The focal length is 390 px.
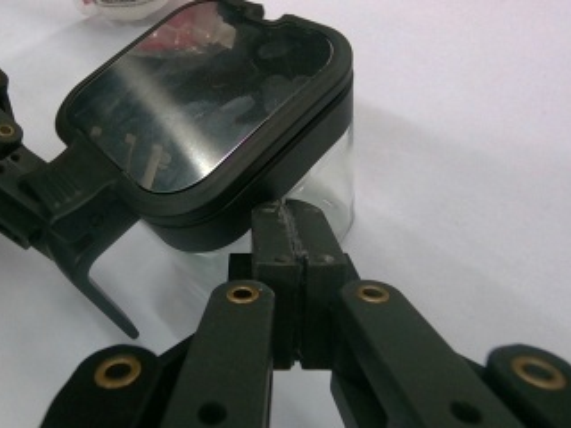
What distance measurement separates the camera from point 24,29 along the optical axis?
13.30 inches

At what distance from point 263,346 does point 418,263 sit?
11.9 cm

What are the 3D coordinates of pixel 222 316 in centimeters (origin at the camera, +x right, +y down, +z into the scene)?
(-1.1, 1.7, 6.3)

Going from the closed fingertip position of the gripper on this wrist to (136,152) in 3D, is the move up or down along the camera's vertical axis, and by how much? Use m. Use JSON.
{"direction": "up", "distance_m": 0.022}

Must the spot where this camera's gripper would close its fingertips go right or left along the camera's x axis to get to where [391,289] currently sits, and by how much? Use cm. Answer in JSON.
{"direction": "right", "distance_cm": 2.0}

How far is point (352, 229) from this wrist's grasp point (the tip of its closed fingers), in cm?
6.8

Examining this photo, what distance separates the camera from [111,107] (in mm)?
100

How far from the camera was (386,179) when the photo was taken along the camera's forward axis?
185mm

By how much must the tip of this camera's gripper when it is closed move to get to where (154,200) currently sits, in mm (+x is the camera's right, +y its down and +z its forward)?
(-36, -10, -7)

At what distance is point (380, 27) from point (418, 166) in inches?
4.43

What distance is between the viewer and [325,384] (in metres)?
0.142

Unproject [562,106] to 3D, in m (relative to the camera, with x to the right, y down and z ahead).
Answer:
(0.128, -0.050, 0.191)

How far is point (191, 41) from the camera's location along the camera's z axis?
0.369 feet

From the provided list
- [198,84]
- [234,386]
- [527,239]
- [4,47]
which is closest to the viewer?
[234,386]

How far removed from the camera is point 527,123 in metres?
0.189

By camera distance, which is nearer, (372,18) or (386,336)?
(386,336)

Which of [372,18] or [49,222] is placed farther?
[372,18]

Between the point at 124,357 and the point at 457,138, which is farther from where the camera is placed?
the point at 457,138

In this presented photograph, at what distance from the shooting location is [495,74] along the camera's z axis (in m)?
0.209

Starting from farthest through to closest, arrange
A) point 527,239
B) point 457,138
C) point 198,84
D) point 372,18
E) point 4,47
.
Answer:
point 4,47 → point 372,18 → point 457,138 → point 527,239 → point 198,84

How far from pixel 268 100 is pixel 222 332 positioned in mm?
58

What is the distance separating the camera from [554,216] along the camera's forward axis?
0.162 meters

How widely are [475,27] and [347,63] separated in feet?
0.581

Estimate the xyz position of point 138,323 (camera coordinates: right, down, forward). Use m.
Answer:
(-0.065, 0.048, 0.166)

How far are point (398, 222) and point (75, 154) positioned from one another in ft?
0.423

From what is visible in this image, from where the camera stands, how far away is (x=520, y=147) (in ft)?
0.599

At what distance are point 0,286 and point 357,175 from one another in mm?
190
